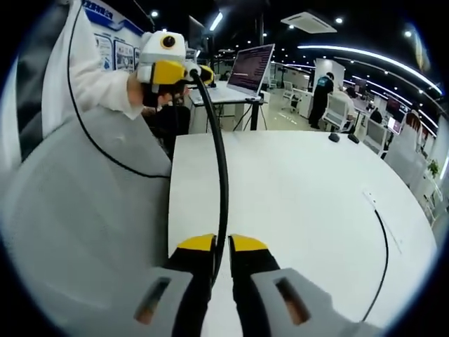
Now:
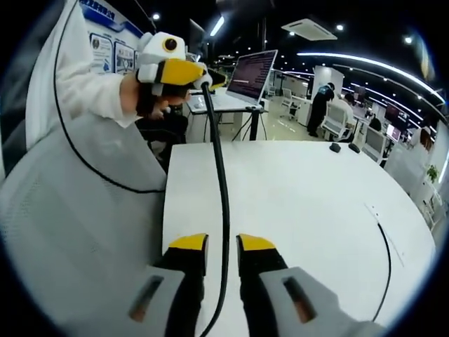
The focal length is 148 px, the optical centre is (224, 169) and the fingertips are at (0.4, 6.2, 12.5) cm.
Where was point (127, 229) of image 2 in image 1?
[136, 210]
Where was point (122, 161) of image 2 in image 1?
[131, 148]
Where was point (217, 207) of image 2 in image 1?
[218, 192]
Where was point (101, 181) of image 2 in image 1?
[112, 166]
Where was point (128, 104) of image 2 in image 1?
[135, 98]
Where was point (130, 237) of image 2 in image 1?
[138, 218]
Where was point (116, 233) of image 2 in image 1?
[125, 214]
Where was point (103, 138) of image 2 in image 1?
[113, 128]
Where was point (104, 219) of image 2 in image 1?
[115, 200]
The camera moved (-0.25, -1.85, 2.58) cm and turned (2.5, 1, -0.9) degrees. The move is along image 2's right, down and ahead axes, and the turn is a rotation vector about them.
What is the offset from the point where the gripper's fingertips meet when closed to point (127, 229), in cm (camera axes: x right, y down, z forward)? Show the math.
Same point in image 1: (136, 210)
Lens distortion: too large to triangulate
Depth by eye ~ 19.9 cm
Right of the camera ~ -16.7 cm
Down from the camera ~ 10.2 cm
Offset = (right, down, depth) - fingertips = (-16.7, 10.2, 19.9) - (0.4, 6.2, 12.5) = (-17.1, 4.0, 7.4) cm
Would closing now pinch that exact spot? no
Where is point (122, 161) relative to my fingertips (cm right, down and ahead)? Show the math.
Same point in image 1: (131, 148)
Lens distortion: too large to triangulate
Depth by eye ~ 24.3 cm
Right of the camera ~ -20.3 cm
Down from the camera ~ -1.7 cm
Offset = (right, down, depth) - fingertips = (-20.3, -1.7, 24.3) - (0.4, 6.2, 12.5) = (-20.7, -7.9, 11.8) cm
Would closing now pinch that exact spot? no
